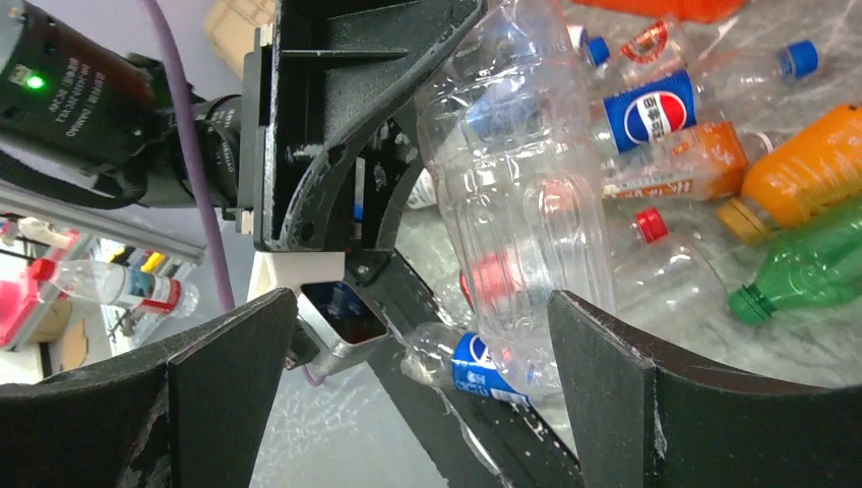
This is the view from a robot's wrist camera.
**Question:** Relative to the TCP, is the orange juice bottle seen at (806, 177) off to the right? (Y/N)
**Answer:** Y

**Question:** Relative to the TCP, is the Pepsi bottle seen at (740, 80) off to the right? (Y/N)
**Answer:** Y

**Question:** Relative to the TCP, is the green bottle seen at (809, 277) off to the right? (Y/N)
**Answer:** Y

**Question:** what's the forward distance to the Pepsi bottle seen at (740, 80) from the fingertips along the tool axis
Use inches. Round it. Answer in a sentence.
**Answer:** The Pepsi bottle seen at (740, 80) lies ahead of the gripper tips, along the gripper axis, by 11in.

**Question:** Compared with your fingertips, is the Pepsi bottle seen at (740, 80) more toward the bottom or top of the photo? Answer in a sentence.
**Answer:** The Pepsi bottle seen at (740, 80) is nearer the top of the photo than the fingertips.

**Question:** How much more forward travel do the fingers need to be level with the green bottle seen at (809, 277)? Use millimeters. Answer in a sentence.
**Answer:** The remaining forward travel before the fingers are even with the green bottle seen at (809, 277) is 102mm.

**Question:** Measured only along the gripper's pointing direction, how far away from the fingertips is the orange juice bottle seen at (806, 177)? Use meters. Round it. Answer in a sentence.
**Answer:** The approach-axis offset between the TCP and the orange juice bottle seen at (806, 177) is 0.16m.

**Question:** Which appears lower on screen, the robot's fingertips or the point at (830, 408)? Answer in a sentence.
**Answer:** In the frame, the point at (830, 408) appears lower than the robot's fingertips.

